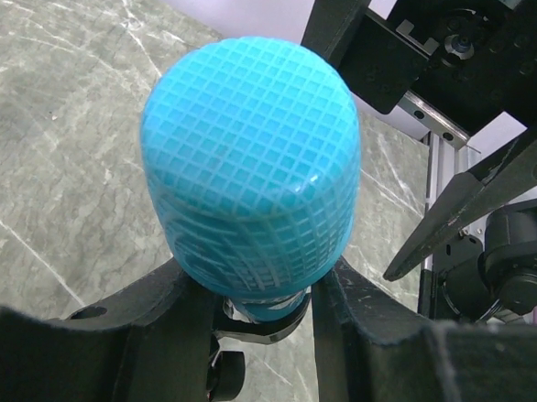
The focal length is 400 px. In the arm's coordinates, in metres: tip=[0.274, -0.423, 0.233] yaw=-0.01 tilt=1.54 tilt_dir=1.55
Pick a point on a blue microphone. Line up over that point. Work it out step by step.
Blue microphone: pixel (250, 124)
Going straight down, the gripper lands at: (177, 373)
Gap right in the image ~ -0.029 m (measured in the arm's xy plane; from this camera angle, the point appears right of the landing spot)
Gap up in the image ~ -0.027 m (measured in the arm's xy plane; from this camera angle, the point appears above the landing spot)
Image right, in the arm's axes = (cos(yaw), sin(yaw)) = (cos(-0.01), sin(-0.01)) = (1.000, -0.010)
Image up, in the arm's axes = (-sin(yaw), cos(yaw)) = (0.010, 1.000)
Move = gap right * image right + gap up * image up = -0.029 * (1.000, -0.010) + (-0.027) * (0.010, 1.000) = (-0.029, -0.027) m
New position = tip + move = (0.274, -0.423) + (-0.029, -0.027) = (0.245, -0.450) m
Length of the move = sqrt((-0.029)**2 + (-0.027)**2) = 0.040 m
Lined up before moving (within 0.02 m)? 0.040 >= 0.02, so no
